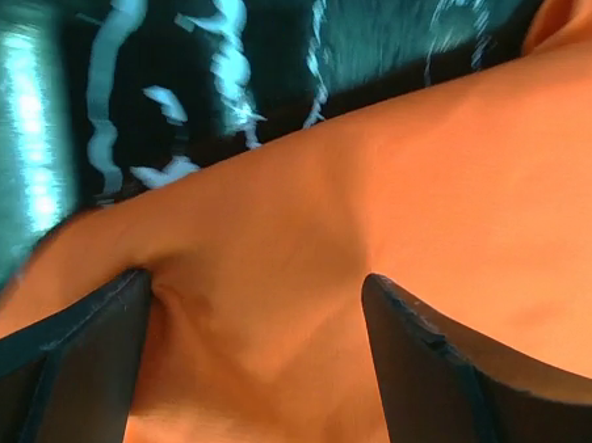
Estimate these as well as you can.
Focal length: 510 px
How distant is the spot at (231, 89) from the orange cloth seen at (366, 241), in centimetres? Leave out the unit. 5.8
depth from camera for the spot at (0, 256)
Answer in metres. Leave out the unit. 0.146
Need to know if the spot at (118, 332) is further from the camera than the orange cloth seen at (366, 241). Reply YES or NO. NO.
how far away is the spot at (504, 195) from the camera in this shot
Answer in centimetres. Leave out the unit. 15.0
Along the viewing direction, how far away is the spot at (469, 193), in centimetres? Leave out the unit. 14.9
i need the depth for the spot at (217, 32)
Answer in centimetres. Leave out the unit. 13.4
